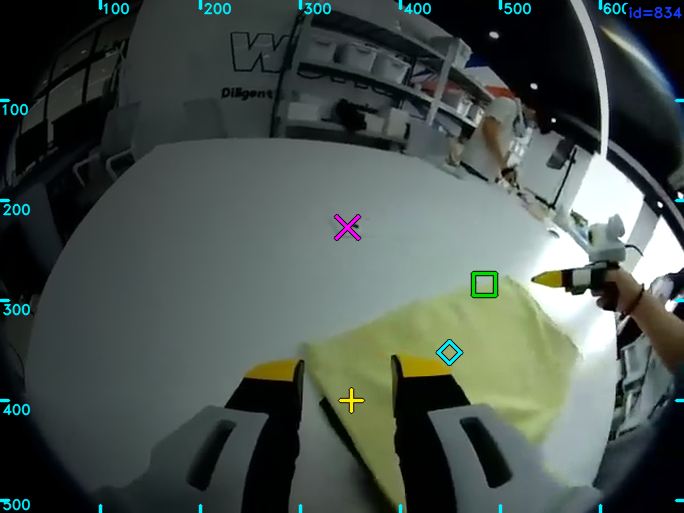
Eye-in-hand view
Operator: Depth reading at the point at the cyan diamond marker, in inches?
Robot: 7.4 inches
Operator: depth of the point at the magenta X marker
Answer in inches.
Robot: 12.9 inches
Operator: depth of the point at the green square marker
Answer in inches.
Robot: 11.6 inches
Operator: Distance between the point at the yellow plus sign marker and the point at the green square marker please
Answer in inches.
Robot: 10.3 inches
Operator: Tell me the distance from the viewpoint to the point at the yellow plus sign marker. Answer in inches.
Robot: 5.4 inches
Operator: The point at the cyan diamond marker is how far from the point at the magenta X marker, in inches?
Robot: 8.5 inches
